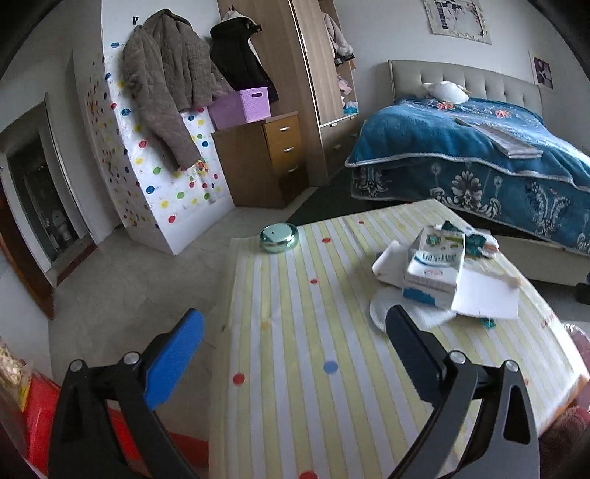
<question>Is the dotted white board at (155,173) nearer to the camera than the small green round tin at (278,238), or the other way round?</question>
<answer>The small green round tin</answer>
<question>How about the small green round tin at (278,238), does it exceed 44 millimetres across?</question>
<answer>Yes</answer>
